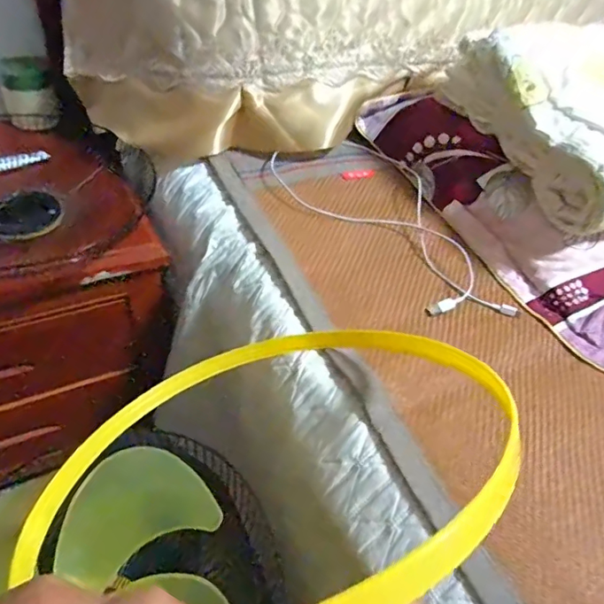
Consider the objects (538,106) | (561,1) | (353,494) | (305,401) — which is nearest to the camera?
(353,494)

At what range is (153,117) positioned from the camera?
2.247 feet

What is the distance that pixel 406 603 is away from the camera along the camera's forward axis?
0.203 meters

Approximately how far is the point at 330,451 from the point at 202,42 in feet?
1.677

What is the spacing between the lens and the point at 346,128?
2.381 ft

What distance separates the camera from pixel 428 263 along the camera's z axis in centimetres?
60.4

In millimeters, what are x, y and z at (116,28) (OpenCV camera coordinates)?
(-245, -361, 649)

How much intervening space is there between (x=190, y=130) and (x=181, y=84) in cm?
5.9

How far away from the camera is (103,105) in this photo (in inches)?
27.87

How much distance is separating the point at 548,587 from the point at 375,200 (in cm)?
47.9

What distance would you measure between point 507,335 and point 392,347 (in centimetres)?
18.1

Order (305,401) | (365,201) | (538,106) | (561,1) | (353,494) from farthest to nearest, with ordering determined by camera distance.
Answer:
1. (561,1)
2. (365,201)
3. (538,106)
4. (305,401)
5. (353,494)

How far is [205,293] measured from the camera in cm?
62.3

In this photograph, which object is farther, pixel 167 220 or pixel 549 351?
pixel 167 220

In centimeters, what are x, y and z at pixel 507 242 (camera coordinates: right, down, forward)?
(26.1, -7.6, 62.3)

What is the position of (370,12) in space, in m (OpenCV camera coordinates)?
(0.092, -0.387, 0.658)

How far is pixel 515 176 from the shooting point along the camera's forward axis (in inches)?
24.74

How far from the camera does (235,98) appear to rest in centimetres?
64.8

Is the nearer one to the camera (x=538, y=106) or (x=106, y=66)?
(x=538, y=106)

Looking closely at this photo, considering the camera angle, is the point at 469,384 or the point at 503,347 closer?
the point at 469,384

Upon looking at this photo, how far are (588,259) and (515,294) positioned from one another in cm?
9.3

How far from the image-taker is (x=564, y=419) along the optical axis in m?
0.473

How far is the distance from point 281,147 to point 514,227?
328mm
